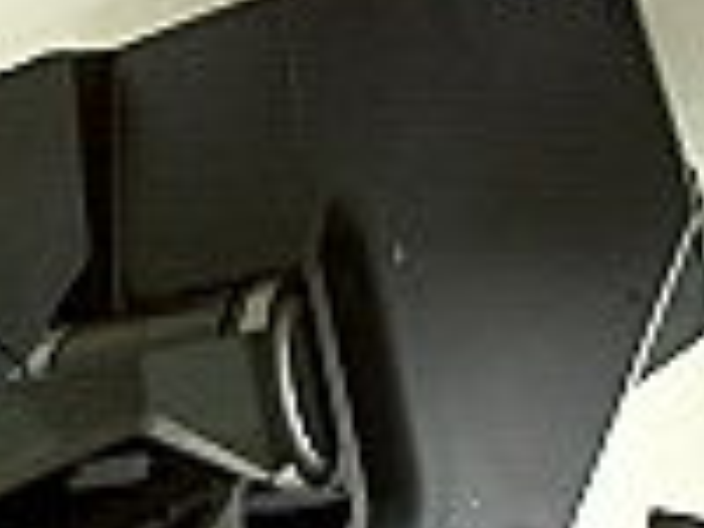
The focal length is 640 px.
Is pixel (x=88, y=88) farther from the camera than pixel (x=658, y=334), or is it the other way around? Answer: pixel (x=88, y=88)
Judging from the image, how far is pixel (x=608, y=369) from pixel (x=658, y=334) in cm? Answer: 3.8
Pixel (x=151, y=109) from pixel (x=355, y=468), distance in cm? Answer: 34.4
Give the 3D distance separating pixel (x=88, y=88) and pixel (x=242, y=418). (Unit: cm) Answer: 34.5
